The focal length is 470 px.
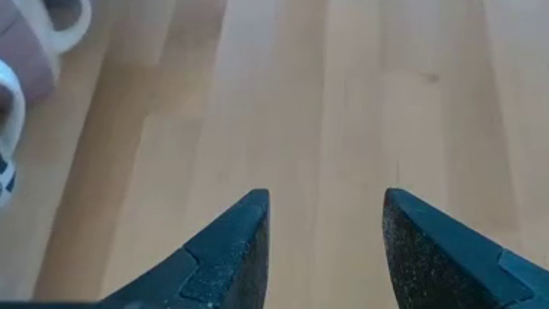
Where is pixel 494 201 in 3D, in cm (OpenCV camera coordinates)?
(15.8, 3.4, 33.5)

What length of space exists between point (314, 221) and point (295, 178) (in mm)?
36

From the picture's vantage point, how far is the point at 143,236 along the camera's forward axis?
1.099 feet

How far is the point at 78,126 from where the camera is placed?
1.079 ft

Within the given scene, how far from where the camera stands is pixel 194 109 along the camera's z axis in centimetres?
37.9

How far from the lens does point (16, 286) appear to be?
279 mm

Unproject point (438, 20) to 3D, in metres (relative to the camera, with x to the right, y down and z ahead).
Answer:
(0.146, -0.119, 0.408)

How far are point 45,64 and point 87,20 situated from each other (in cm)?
4.0

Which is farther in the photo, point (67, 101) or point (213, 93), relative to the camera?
point (213, 93)

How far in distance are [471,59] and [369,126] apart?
11.2cm

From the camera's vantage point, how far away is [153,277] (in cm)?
6.6

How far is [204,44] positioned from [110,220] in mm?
168

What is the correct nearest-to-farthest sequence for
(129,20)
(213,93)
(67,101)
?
(67,101), (213,93), (129,20)

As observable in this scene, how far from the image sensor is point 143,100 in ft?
1.259

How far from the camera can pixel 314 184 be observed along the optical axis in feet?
1.137

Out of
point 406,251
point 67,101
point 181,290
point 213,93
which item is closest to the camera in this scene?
point 181,290

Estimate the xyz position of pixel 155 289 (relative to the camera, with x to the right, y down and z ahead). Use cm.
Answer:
(-1.6, 1.8, 6.2)

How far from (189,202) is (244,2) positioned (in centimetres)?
19.7

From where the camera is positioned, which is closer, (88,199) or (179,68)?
(88,199)

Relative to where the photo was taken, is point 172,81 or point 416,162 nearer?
point 416,162

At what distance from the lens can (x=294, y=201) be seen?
342mm

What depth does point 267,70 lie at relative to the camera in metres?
0.392

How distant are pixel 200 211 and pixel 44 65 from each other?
144 mm
